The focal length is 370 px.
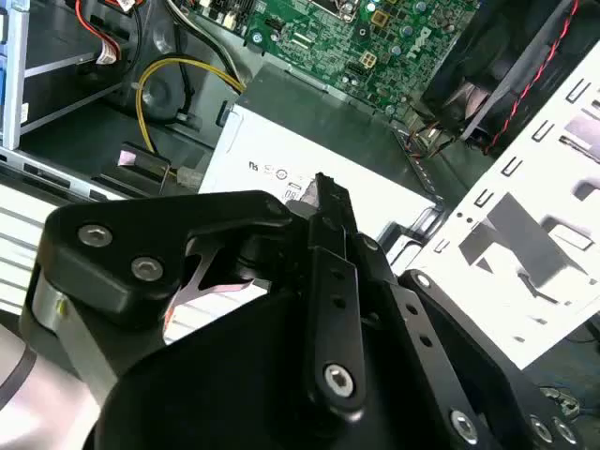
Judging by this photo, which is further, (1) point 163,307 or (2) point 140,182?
(2) point 140,182

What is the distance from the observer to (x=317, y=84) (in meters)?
0.330

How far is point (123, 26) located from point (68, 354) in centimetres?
32.3

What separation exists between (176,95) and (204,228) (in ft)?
0.970

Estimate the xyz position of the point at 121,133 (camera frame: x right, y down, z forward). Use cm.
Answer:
(-15.4, -7.7, 31.9)

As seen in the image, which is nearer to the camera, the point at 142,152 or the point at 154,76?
the point at 142,152

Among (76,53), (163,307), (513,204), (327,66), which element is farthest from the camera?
(513,204)

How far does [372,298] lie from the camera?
101 millimetres

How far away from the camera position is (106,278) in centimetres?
6.7

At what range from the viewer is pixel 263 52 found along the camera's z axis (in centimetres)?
32.1

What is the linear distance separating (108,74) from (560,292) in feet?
1.282

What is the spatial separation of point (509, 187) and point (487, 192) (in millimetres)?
12

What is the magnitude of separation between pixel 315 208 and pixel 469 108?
148mm

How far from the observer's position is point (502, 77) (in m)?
0.206

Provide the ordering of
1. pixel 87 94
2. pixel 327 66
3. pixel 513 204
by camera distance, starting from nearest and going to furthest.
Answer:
pixel 87 94 → pixel 327 66 → pixel 513 204

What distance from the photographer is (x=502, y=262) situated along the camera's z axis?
0.440m

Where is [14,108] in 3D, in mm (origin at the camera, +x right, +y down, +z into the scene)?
(-155, -62, 199)

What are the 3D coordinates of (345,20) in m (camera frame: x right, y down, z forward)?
(0.038, -0.163, 0.297)

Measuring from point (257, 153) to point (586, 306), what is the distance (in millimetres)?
496

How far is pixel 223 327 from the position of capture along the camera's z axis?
7.6 centimetres

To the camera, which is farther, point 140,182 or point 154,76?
point 154,76

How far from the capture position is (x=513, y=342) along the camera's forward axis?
0.515 m

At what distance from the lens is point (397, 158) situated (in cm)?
26.7
